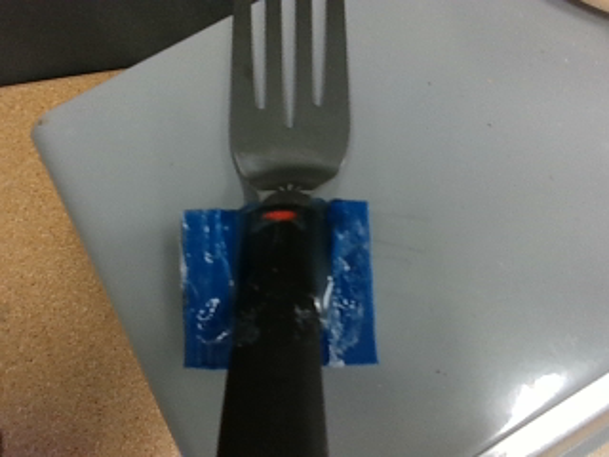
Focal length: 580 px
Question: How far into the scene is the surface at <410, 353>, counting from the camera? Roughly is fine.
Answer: Estimated at 0.18 m.

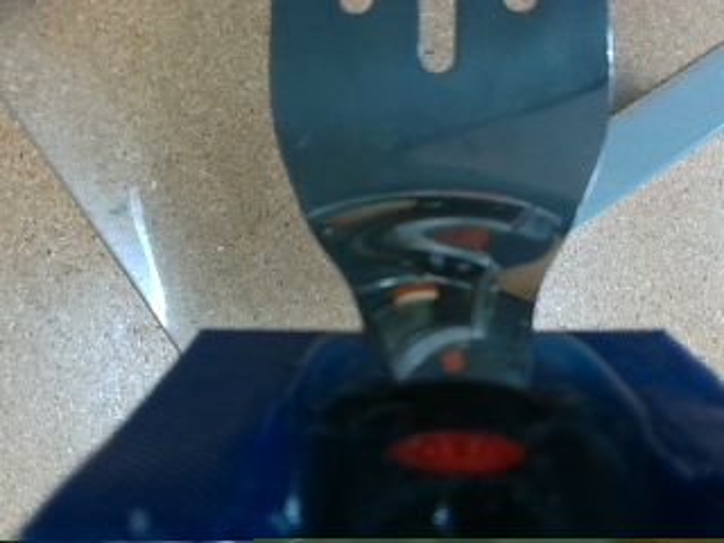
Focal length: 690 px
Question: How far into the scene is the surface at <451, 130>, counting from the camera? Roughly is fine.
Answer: Estimated at 0.09 m.

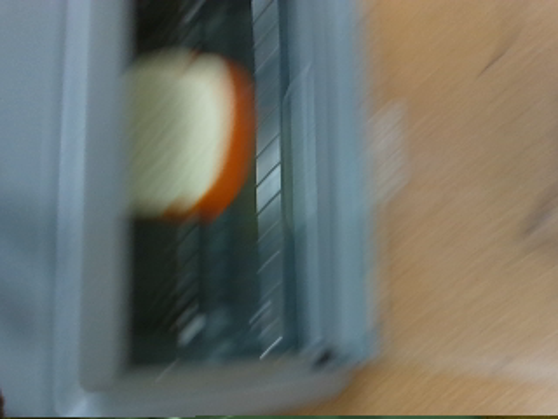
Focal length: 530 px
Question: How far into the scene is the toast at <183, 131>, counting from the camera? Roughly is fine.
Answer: Estimated at 0.32 m.

